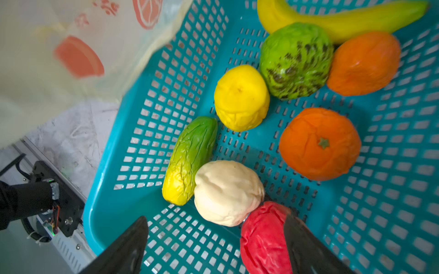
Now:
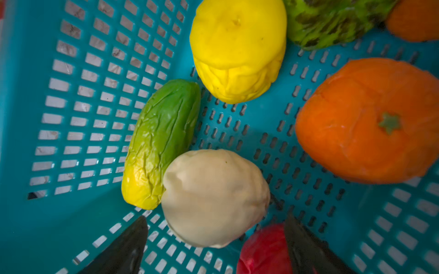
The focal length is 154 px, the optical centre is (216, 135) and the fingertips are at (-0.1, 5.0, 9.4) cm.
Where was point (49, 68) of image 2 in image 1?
[139, 113]
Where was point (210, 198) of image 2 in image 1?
[226, 188]
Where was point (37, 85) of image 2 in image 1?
[132, 122]
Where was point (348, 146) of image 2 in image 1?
[303, 156]
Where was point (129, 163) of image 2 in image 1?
[170, 170]
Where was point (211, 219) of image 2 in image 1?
[226, 202]
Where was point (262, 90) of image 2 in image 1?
[257, 123]
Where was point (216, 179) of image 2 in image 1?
[229, 176]
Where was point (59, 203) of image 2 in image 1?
[127, 195]
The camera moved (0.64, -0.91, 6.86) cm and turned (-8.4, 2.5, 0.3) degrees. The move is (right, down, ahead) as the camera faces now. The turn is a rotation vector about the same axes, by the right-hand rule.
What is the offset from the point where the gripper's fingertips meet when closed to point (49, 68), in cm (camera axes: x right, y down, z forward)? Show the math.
Same point in image 1: (139, 113)
Lens distortion: small
Corrected for the turn = (139, 113) rotated by (8.4, -2.5, -0.3) degrees = (127, 89)
Shift in x = 127 - 49 = 78 px
Pixels from centre = 127 - 216 = -89 px
Depth = (focal length * move right - pixels from centre * move ahead) / shift = (154 * 0.64 - (-89) * 6.86) / 78 = (98.56 - (-610.54)) / 78 = 709.1 / 78 = 9.1 cm
Right of the camera: about -9.9 cm
Down from the camera: about -3.8 cm
From the fingertips = (right, down, depth) - fingertips = (-9.9, -3.8, 9.1) - (-0.1, 5.0, 9.4) = (-9.8, -8.8, -0.3) cm
Is that point where the fingertips would close? no
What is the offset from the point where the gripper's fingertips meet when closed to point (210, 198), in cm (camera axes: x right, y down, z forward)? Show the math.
Same point in image 1: (226, 188)
Lens distortion: small
Corrected for the turn = (226, 188) rotated by (8.4, -2.5, -0.3) degrees = (219, 164)
Shift in y = 164 - 198 = -34 px
Pixels from centre = 164 - 135 = 29 px
Depth = (focal length * move down - pixels from centre * move ahead) / shift = (154 * (-0.91) - 29 * 6.86) / (-34) = (-140.14 - 198.94) / (-34) = -339.08 / (-34) = 10.0 cm
Right of the camera: about -0.4 cm
Down from the camera: about 3.8 cm
From the fingertips = (right, down, depth) - fingertips = (-0.4, 3.8, 10.0) - (-0.1, 5.0, 9.4) = (-0.3, -1.2, 0.6) cm
Is that point where the fingertips would close? maybe
